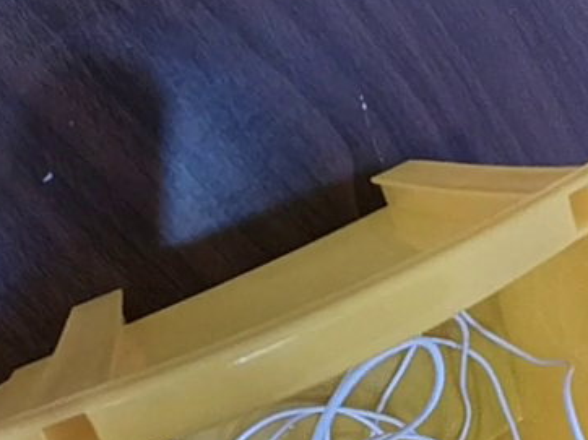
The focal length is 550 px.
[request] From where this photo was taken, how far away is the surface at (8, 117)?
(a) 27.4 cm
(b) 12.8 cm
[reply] b
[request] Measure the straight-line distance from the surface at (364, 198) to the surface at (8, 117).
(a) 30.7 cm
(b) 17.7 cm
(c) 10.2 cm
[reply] c
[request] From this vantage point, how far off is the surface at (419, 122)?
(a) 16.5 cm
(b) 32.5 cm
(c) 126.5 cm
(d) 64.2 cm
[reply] a
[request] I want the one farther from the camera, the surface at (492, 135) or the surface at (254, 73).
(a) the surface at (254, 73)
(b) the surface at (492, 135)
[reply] b
